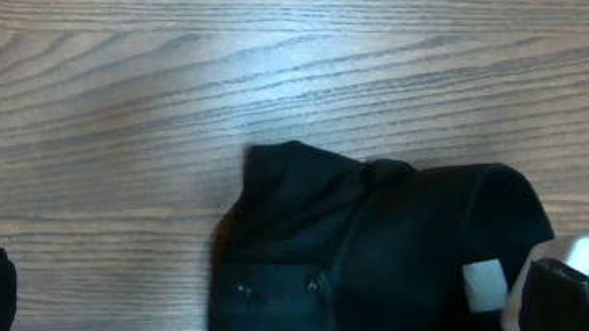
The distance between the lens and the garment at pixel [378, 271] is 331 mm.
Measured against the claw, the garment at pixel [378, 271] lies right.
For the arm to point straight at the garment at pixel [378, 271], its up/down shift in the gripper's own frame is 175 mm down.
